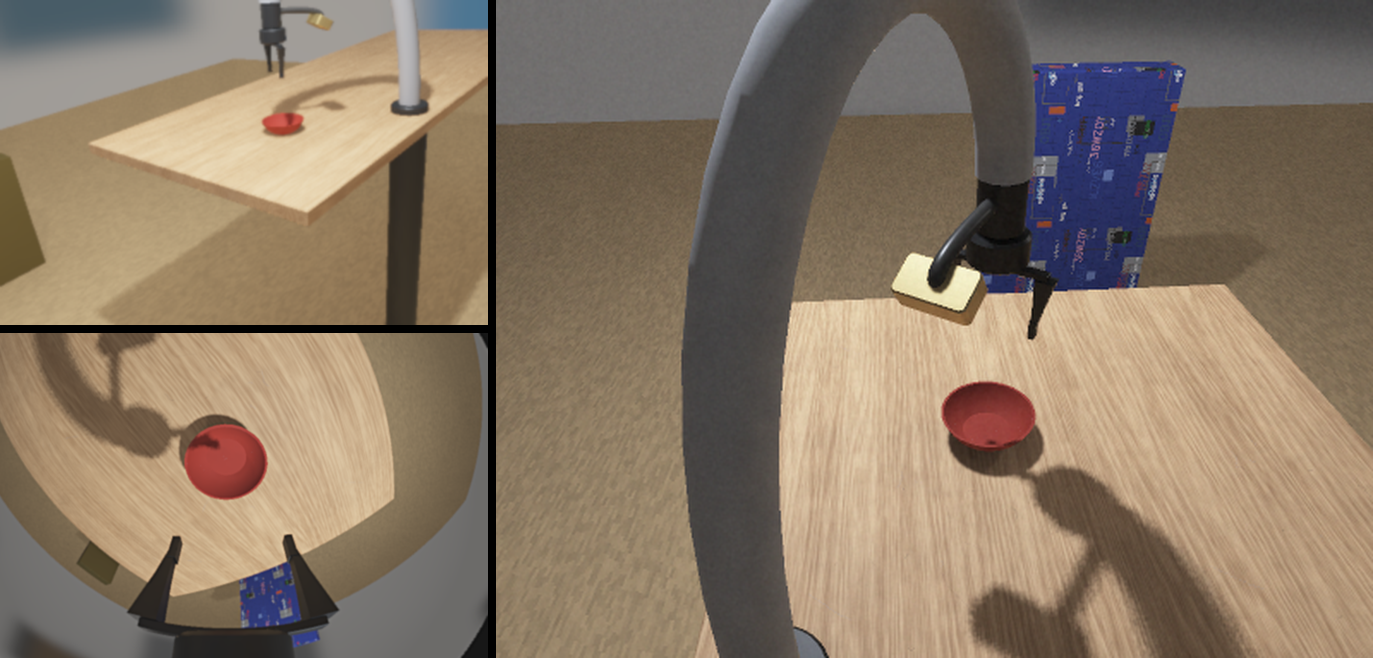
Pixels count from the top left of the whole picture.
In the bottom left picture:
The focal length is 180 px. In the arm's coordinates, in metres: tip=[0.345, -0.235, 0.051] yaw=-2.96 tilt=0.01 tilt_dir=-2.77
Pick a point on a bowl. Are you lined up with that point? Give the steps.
Bowl: at (225, 462)
Where the gripper would land: (230, 463)
Offset right in the picture: about -0.007 m
Offset up in the picture: about 0.002 m
Picture right, in the arm's axes = (cos(yaw), sin(yaw)) = (cos(-2.96), sin(-2.96)) = (-0.984, -0.181)
Picture up, in the arm's axes = (-sin(yaw), cos(yaw)) = (0.181, -0.984)
Move = offset right * picture right + offset up * picture up = -0.007 * (-0.984, -0.181) + 0.002 * (0.181, -0.984) = (0.007, -0.001) m
Target = tip + move = (0.345, -0.235) + (0.007, -0.001) = (0.352, -0.236) m
Distance to move = sqrt(0.007^2 + (-0.001)^2) = 0.007 m
Lined up (within 0.02 m)? 0.007 < 0.02, so yes
